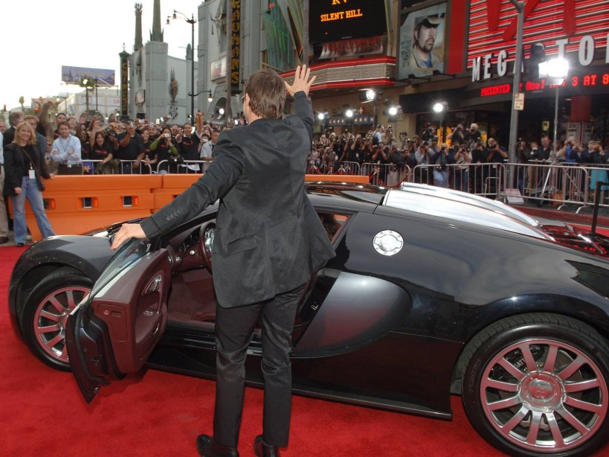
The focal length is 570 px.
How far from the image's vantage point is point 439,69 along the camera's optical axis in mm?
27636

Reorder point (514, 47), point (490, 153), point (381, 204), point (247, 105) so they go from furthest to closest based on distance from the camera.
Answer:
point (514, 47) > point (490, 153) > point (381, 204) > point (247, 105)

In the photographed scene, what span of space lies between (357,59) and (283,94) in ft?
99.9

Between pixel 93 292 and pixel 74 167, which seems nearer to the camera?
pixel 93 292

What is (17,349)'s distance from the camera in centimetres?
441

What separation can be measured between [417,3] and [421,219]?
2953 cm

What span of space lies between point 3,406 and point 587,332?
3376 millimetres

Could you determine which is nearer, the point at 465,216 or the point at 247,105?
the point at 247,105

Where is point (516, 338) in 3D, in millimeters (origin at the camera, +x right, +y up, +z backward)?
(1055, -546, -2870)

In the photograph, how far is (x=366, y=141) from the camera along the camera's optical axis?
728 inches

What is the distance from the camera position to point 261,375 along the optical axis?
11.0ft

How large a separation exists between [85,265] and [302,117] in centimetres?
196

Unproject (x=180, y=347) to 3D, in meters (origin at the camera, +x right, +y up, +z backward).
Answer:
(-0.75, -0.72, -3.46)

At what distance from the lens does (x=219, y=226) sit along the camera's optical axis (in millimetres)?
2463

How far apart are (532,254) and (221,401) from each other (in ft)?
5.78

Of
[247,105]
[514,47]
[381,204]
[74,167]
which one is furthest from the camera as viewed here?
[514,47]

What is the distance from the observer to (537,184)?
1354 cm

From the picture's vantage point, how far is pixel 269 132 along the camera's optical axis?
2424 mm

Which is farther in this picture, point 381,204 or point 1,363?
point 1,363

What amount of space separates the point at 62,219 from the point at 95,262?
547 centimetres

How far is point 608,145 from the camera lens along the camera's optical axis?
20.3 meters

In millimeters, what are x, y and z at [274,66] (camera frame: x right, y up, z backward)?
(-2310, 12545, -44406)

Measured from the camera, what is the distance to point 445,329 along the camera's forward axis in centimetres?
295
